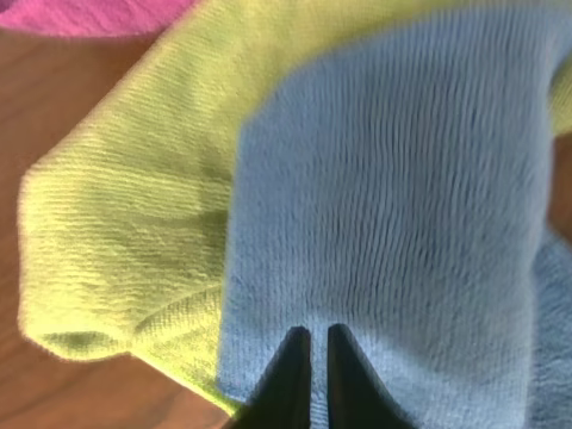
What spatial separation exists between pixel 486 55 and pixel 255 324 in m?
0.11

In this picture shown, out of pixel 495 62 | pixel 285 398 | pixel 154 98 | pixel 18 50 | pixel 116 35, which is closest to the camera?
pixel 285 398

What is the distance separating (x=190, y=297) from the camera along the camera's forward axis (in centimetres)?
15.1

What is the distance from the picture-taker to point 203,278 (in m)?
0.15

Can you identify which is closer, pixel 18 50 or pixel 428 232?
pixel 428 232

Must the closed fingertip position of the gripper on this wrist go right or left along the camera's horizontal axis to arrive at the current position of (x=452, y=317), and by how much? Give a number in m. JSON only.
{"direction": "right", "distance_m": 0.040}

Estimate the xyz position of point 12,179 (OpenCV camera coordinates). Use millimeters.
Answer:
(-144, -19, 213)

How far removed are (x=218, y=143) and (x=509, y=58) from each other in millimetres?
101

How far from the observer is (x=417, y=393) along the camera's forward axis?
0.11 m

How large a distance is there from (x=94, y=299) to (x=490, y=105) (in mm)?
145

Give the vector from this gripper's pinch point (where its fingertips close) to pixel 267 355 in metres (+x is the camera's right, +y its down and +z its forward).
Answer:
(-0.012, 0.010, 0.029)

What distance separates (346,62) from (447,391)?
10.4 cm

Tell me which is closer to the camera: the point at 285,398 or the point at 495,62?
the point at 285,398

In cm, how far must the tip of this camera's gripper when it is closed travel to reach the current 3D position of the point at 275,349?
3.1

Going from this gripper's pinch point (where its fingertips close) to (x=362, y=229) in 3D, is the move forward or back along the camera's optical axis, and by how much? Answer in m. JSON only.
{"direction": "forward", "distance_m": 0.021}

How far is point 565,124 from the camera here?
0.13 meters

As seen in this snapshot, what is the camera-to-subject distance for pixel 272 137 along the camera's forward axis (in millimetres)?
130

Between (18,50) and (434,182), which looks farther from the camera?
(18,50)

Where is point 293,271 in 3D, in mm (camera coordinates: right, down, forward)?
(3, 18, 122)

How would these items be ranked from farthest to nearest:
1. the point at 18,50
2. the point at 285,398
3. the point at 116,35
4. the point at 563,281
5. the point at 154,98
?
the point at 18,50 > the point at 116,35 > the point at 154,98 > the point at 563,281 > the point at 285,398

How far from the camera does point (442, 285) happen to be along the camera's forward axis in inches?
4.19

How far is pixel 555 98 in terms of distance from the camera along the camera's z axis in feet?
0.42

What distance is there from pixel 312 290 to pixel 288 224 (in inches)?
0.86

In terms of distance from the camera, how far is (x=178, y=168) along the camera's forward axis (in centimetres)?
14.9

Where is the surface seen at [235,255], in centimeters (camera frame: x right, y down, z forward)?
(-1.7, 1.4, 13.1)

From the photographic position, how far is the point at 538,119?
10.4 cm

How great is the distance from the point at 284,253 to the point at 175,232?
0.05 metres
